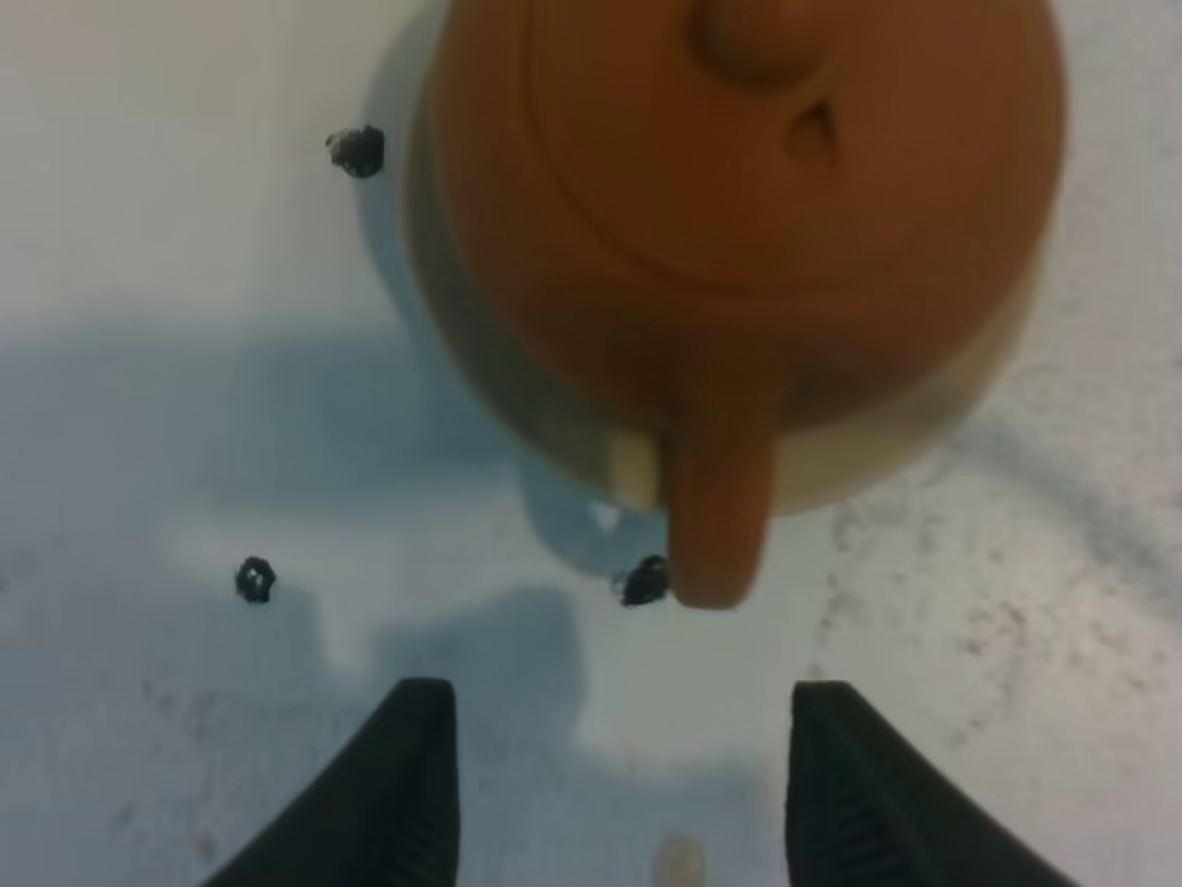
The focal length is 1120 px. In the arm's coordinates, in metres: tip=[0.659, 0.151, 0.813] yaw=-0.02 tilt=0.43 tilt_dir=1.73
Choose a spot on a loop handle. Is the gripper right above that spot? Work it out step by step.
Loop handle: at (719, 501)
Where the gripper would land: (650, 634)
Error right in the image ≈ 0.011 m
Error up in the image ≈ 0.023 m
Image right, in the arm's axes = (cos(yaw), sin(yaw)) = (cos(-0.02), sin(-0.02)) = (1.000, -0.020)
Image up, in the arm's axes = (-sin(yaw), cos(yaw)) = (0.020, 1.000)
Move = error right × image right + error up × image up = 0.011 × (1.000, -0.020) + 0.023 × (0.020, 1.000) = (0.011, 0.023) m
Target = tip + move = (0.659, 0.151) + (0.011, 0.023) = (0.670, 0.174) m
Distance to move = √(0.011² + 0.023²) = 0.025 m
Lined up (within 0.02 m)? 0.025 ≥ 0.02, so no
